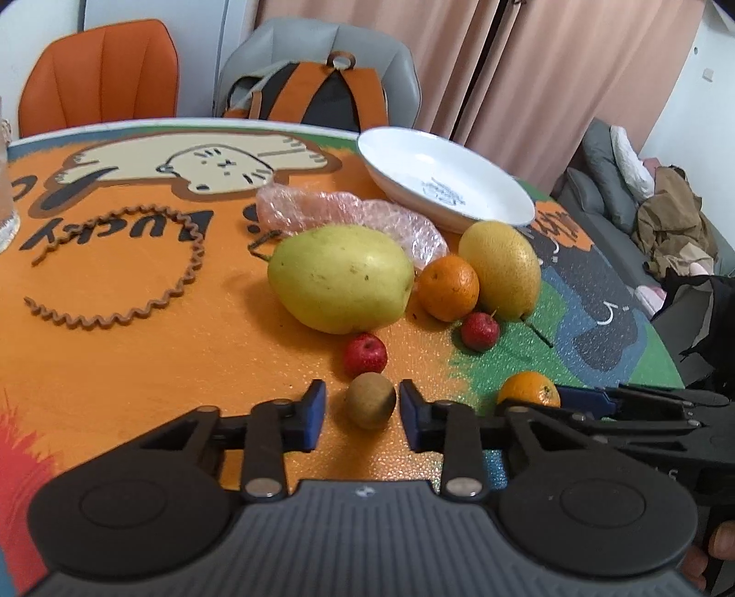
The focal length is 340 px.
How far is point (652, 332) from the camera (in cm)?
32.1
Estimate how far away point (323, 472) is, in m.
0.146
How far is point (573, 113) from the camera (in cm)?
142.0
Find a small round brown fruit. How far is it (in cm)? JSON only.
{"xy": [371, 392], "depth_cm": 15.7}
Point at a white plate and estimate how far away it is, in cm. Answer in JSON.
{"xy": [435, 177], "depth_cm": 38.5}
